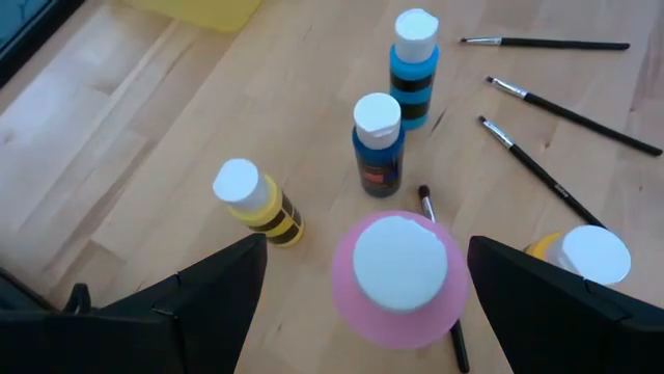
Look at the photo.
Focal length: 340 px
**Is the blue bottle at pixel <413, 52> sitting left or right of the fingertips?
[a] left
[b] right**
[b] right

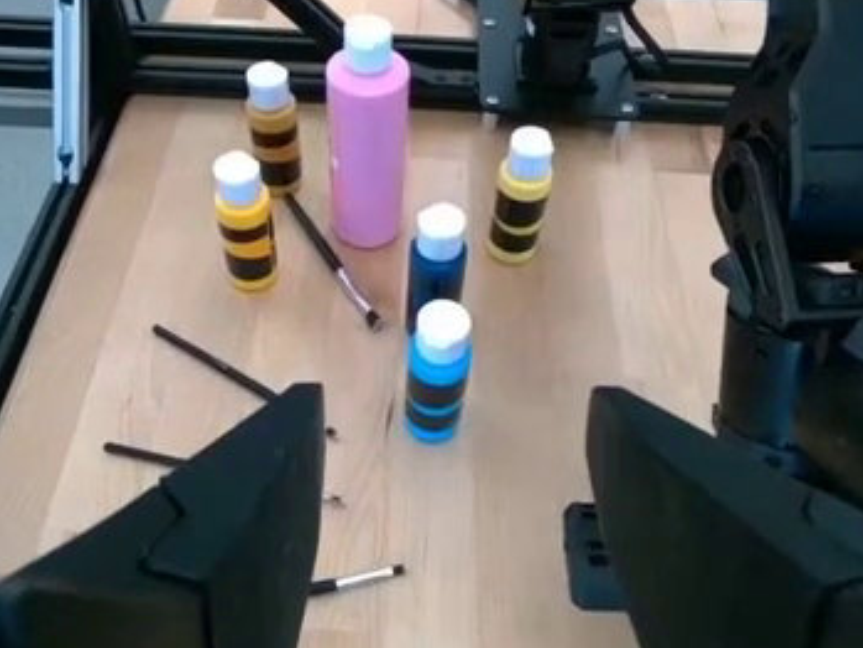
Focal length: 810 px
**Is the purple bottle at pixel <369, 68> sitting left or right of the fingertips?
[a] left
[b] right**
[a] left

